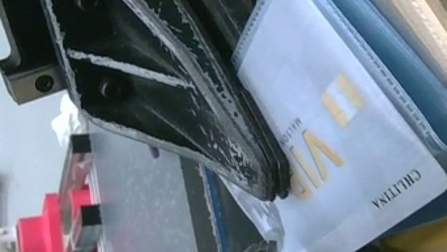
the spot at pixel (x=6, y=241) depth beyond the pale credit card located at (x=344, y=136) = 987 millimetres
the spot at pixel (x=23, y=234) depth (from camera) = 1089 millimetres
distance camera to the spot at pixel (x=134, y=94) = 189 millimetres
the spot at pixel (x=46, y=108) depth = 3117 millimetres
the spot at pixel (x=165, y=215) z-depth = 499 millimetres
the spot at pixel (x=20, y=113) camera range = 3066 millimetres
